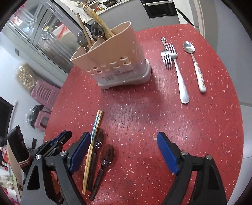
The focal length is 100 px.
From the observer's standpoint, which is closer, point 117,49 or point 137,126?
point 117,49

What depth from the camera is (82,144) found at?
0.089m

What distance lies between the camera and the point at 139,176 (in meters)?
0.140

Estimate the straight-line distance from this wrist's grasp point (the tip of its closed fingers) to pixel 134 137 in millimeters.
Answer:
56

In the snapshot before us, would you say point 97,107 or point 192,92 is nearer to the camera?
point 192,92

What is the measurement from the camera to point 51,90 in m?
1.158

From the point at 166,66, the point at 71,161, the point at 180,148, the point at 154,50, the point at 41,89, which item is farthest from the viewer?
the point at 41,89

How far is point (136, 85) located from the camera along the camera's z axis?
0.229m

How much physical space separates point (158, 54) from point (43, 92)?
1.514 meters

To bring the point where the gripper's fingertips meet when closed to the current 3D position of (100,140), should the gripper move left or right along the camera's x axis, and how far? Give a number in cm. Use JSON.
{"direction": "left", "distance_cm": 5.1}

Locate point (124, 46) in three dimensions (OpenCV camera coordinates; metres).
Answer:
(0.001, -0.101, 0.136)

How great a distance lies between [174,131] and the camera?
147 mm

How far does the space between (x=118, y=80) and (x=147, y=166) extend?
0.196 m

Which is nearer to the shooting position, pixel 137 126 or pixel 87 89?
pixel 137 126

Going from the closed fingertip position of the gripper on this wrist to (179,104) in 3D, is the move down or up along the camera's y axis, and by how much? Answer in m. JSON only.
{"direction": "up", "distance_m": 0.043}

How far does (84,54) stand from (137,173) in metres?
0.298

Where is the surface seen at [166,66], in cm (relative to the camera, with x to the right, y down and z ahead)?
(10.7, -10.3, 21.0)

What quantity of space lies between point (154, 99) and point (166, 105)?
3.1 cm

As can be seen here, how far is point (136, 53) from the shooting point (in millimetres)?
157

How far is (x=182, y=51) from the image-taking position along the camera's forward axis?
204mm

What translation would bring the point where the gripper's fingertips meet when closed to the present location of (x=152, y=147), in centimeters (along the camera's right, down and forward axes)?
(4.9, 3.2, 2.5)

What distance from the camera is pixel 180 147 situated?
5.10 inches

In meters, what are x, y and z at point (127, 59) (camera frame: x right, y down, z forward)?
(0.007, -0.090, 0.163)

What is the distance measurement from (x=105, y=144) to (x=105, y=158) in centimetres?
3.4

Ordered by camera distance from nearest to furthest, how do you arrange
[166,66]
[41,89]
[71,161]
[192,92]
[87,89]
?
1. [71,161]
2. [192,92]
3. [166,66]
4. [87,89]
5. [41,89]

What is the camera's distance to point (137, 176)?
141 millimetres

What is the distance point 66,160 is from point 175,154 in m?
0.097
